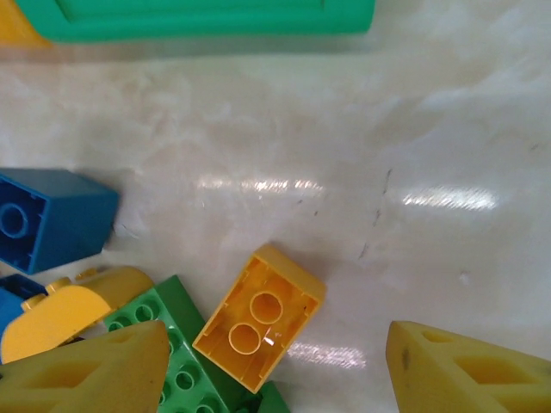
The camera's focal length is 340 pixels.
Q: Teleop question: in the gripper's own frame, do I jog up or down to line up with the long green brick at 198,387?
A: down
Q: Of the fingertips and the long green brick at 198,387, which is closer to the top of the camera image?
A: the fingertips
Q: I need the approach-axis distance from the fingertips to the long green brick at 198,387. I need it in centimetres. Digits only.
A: 2.6
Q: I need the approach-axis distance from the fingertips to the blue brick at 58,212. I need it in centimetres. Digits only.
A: 4.5
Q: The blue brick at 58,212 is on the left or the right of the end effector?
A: left
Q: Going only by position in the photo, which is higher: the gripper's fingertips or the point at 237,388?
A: the gripper's fingertips
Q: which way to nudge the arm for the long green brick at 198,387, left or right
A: left
